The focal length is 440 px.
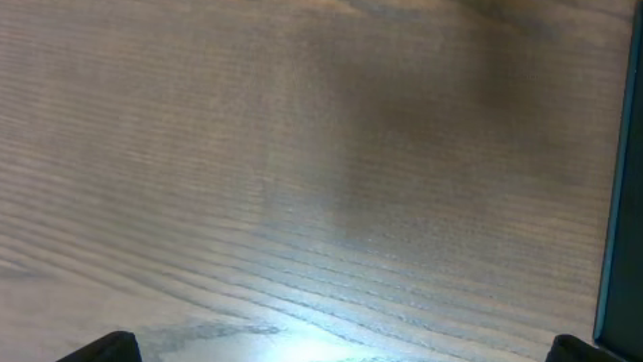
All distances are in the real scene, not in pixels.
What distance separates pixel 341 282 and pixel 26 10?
257 mm

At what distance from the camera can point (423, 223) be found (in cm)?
23.6

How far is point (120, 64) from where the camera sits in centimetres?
27.0

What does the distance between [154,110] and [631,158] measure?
262 millimetres

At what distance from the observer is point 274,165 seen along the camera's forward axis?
25.1 cm

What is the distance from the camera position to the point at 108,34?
27.3 centimetres

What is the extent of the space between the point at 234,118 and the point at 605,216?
0.210 meters

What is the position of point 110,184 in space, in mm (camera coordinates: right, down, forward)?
(-125, 2, 264)

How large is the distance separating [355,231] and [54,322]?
18.7cm

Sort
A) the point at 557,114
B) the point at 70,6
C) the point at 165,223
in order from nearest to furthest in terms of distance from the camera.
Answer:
the point at 557,114 → the point at 165,223 → the point at 70,6

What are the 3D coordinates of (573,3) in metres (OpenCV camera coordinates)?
(0.137, -0.096, 0.236)

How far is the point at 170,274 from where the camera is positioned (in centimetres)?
25.3

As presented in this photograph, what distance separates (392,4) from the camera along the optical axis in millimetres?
250

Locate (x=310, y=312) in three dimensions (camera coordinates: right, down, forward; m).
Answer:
(-0.006, 0.073, 0.240)

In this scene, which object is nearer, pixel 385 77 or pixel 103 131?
pixel 385 77

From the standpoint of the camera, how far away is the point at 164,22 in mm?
269

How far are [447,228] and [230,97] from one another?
143 millimetres

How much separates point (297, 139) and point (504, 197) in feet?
0.385

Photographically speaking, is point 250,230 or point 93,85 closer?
point 250,230

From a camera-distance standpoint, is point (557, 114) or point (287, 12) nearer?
point (557, 114)

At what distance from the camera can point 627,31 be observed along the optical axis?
0.231m

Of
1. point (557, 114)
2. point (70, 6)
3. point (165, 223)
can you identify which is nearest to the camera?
point (557, 114)

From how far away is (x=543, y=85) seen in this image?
0.234m
